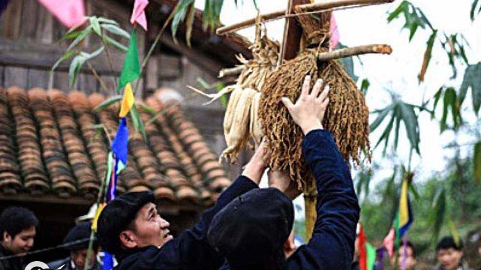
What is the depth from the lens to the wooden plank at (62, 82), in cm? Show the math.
Opposite edges: (62, 71), (62, 91)
Actual size parallel to the image plane ≈ 17.8 cm
Size in pixels = 91 − 71 = 20 px
Focal length ≈ 900 px
Distance = focal length × actual size ÷ size in pixels = 900 × 17.8 ÷ 20 = 801.0 cm
